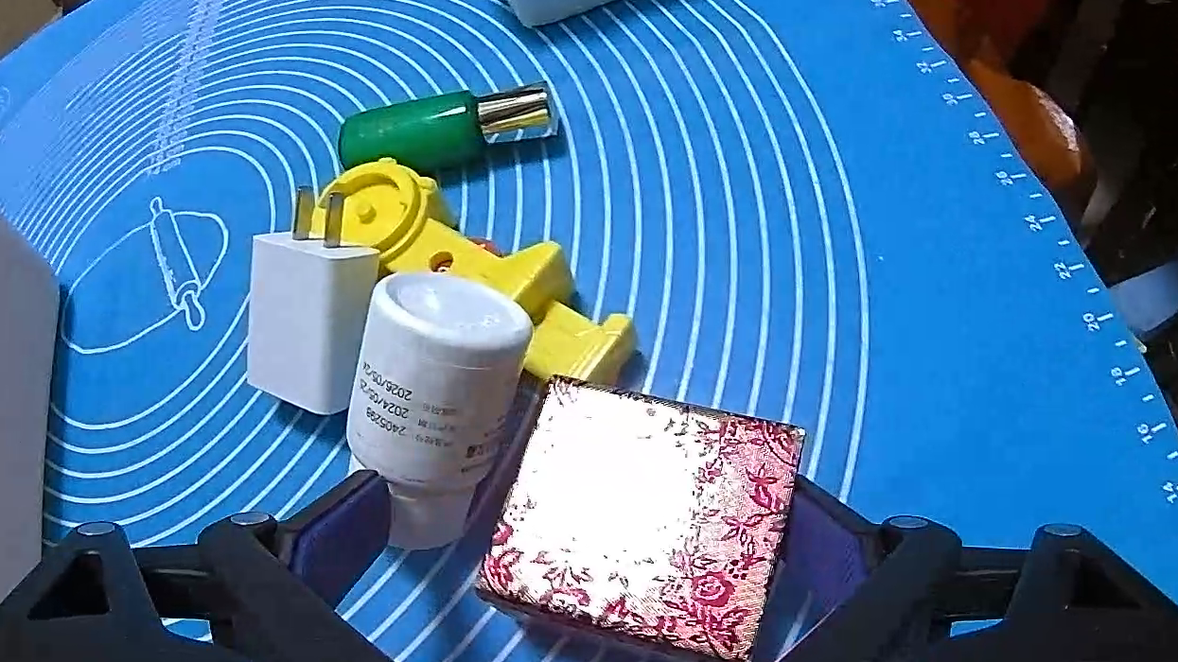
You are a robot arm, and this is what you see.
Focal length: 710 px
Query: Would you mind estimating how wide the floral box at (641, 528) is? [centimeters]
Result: 6 centimeters.
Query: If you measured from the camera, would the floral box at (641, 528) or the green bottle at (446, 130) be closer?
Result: The floral box.
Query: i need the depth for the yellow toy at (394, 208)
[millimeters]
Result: 218 millimeters.
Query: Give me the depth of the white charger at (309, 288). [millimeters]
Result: 184 millimeters.
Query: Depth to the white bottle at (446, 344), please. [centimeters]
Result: 14 centimeters.
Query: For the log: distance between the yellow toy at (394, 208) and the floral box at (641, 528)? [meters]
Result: 0.13 meters.
